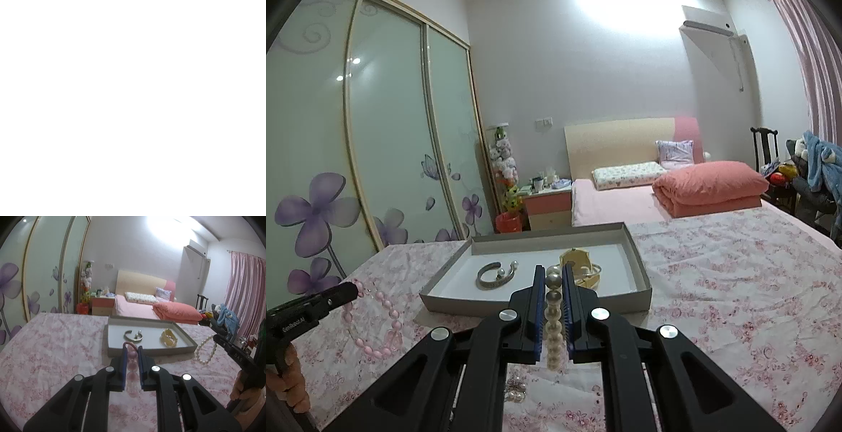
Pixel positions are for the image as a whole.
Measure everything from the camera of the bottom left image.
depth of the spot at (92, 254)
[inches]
around 67.2 in
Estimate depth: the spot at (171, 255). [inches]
around 80.8 in
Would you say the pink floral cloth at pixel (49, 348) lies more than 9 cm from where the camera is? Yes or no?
yes
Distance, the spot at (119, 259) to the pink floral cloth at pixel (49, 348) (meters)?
around 2.255 m
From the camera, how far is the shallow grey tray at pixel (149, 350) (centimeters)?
around 28.0 cm
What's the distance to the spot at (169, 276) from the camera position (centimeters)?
around 230.3 cm
